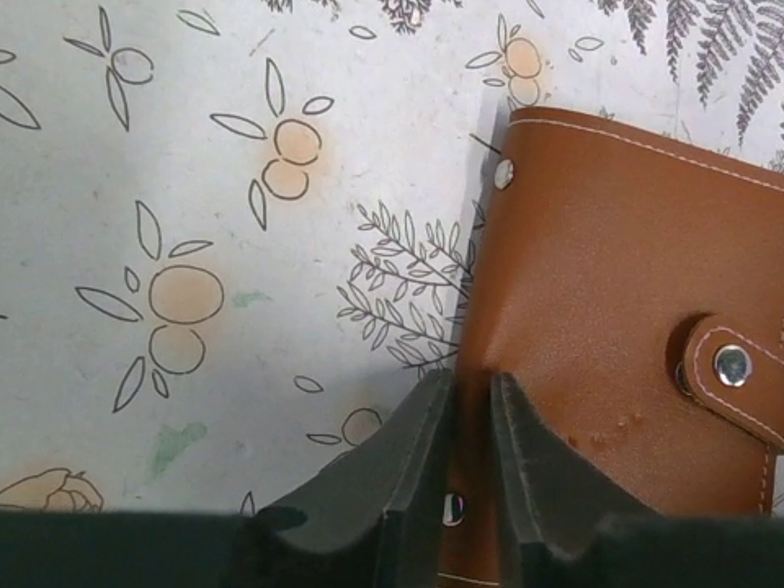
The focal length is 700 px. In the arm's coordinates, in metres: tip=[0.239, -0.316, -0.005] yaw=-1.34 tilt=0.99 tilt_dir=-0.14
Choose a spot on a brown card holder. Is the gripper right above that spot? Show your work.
Brown card holder: at (631, 309)
Where the gripper would land: (468, 388)
Gap right in the picture ≈ 0.036 m
Gap up in the picture ≈ 0.017 m
Picture right, in the arm's axes = (cos(yaw), sin(yaw)) = (cos(-1.34), sin(-1.34)) = (0.229, -0.973)
Picture up, in the arm's axes = (-sin(yaw), cos(yaw)) = (0.973, 0.229)
Move = gap right × picture right + gap up × picture up = 0.036 × (0.229, -0.973) + 0.017 × (0.973, 0.229) = (0.025, -0.031) m
Goal = tip + move = (0.239, -0.316) + (0.025, -0.031) = (0.264, -0.347) m
Length of the move = √(0.025² + (-0.031)²) = 0.040 m
Lined up (within 0.02 m)? 0.040 ≥ 0.02, so no
